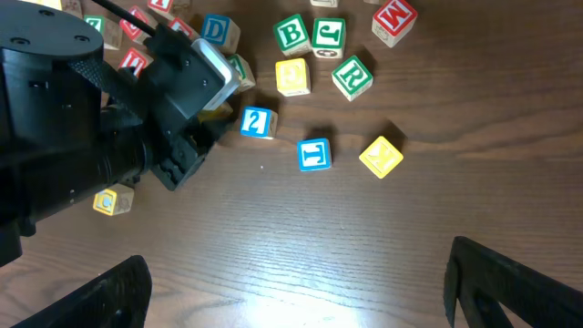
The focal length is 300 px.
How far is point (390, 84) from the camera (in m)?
0.306
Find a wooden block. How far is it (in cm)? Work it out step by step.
Pixel: (351, 76)
Opposite edges: (341, 64), (363, 91)
Span in the image = sqrt((363 - 341)^2 + (91 - 64)^2) = 35 px
Real span ≈ 3.4 cm
Depth = focal length * real span / span in the image = 300 * 3.4 / 35 = 29.1 cm
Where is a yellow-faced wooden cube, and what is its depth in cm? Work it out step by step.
Pixel: (292, 71)
Opposite edges: (277, 79), (309, 75)
Span in the image = sqrt((309 - 277)^2 + (79 - 75)^2) = 32 px
Real span ≈ 3.3 cm
Depth = focal length * real span / span in the image = 300 * 3.3 / 32 = 30.9 cm
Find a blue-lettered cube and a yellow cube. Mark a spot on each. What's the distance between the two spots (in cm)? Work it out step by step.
Blue-lettered cube: at (314, 156), depth ≈ 29.4 cm
Yellow cube: at (381, 156), depth ≈ 28.1 cm
Gap across the image ≈ 6.2 cm
Depth gap = 29.4 - 28.1 = 1.3 cm
Distance = sqrt(gap across the image^2 + depth gap^2) = sqrt(6.2^2 + 1.3^2) = 6.3 cm
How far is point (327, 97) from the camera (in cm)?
32.1
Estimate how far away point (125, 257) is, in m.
0.385
